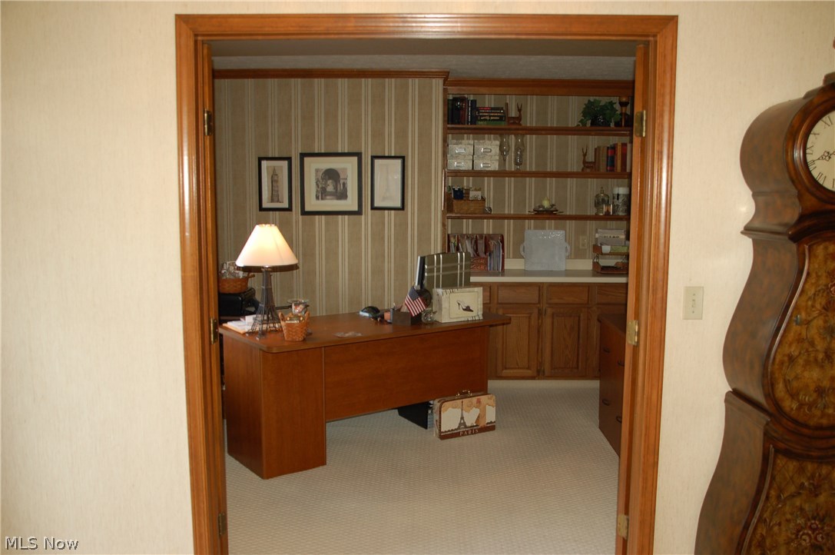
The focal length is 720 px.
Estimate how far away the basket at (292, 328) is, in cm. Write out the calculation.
Edge pixels: (280, 324), (308, 324)
Physical size ≈ 15.3 cm
Size in the image = 308 − 280 = 28 px
Depth = focal length × physical size / size in the image = 720 × 15.3 / 28 = 393.4 cm
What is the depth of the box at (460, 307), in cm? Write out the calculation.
Edge pixels: (432, 305), (483, 305)
Physical size ≈ 32.1 cm
Size in the image = 483 − 432 = 51 px
Depth = focal length × physical size / size in the image = 720 × 32.1 / 51 = 453.2 cm
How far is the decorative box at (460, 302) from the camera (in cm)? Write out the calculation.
Edge pixels: (432, 304), (483, 304)
Physical size ≈ 32.1 cm
Size in the image = 483 − 432 = 51 px
Depth = focal length × physical size / size in the image = 720 × 32.1 / 51 = 453.2 cm
